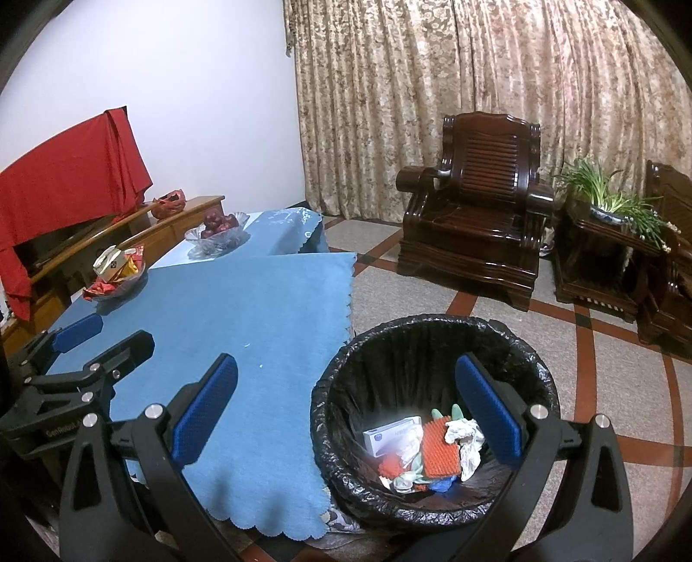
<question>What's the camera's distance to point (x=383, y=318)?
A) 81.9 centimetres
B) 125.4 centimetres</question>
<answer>B</answer>
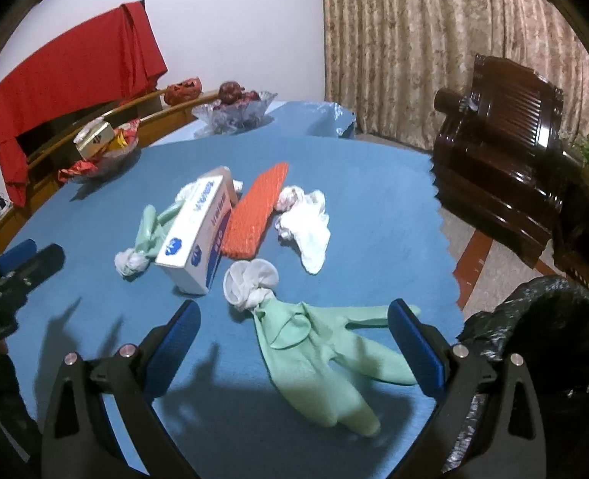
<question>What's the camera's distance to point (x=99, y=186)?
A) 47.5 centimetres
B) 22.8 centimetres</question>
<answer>A</answer>
